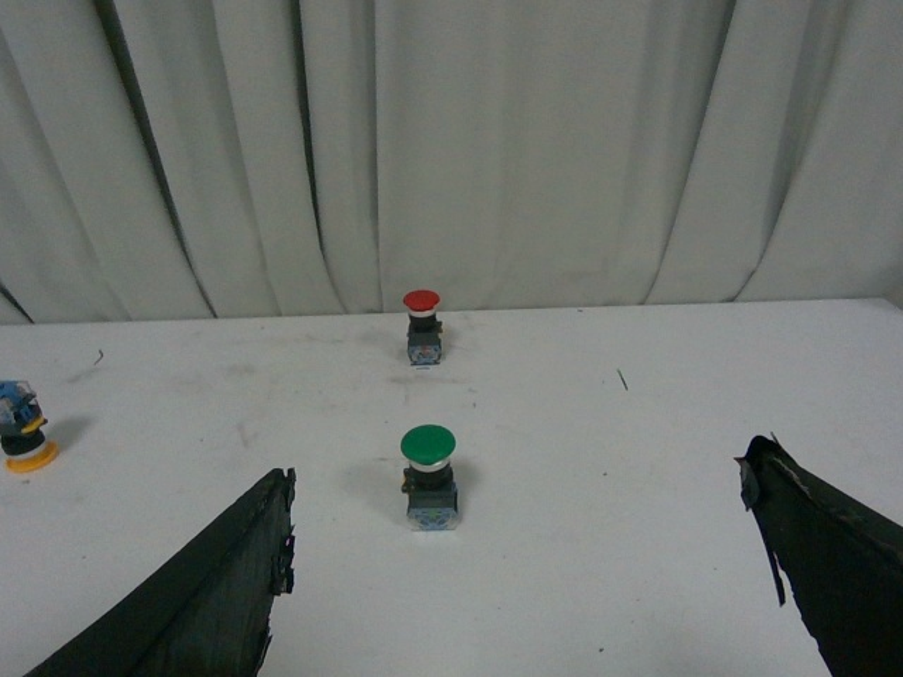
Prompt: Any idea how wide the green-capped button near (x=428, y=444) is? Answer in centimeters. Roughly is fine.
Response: 4 centimeters

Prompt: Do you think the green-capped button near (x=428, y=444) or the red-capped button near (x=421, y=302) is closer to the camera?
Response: The green-capped button

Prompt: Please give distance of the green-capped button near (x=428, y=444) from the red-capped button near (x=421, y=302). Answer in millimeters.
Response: 224 millimeters

